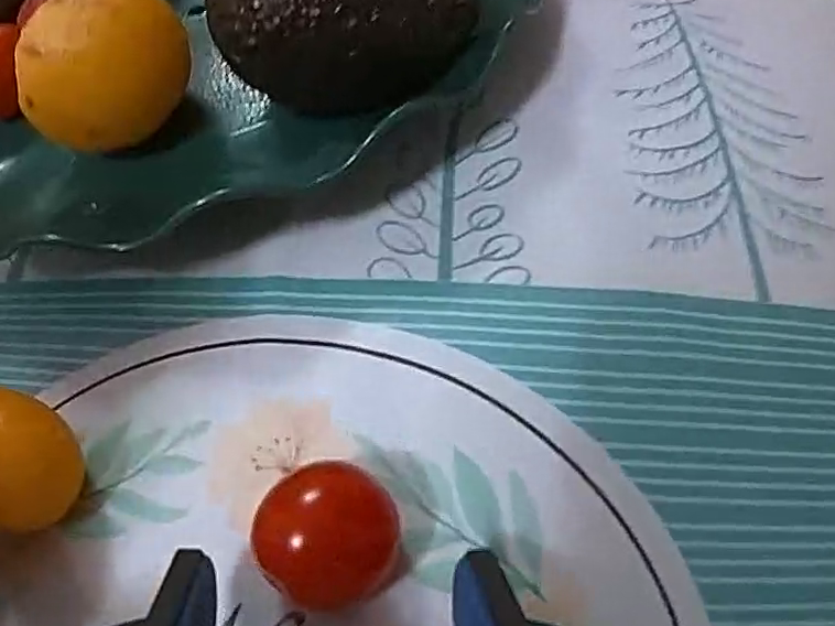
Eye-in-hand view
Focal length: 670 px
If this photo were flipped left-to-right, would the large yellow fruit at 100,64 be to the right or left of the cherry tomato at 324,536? right
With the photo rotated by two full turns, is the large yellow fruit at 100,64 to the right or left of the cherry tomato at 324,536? left
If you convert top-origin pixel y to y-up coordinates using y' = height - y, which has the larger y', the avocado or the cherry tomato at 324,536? the avocado
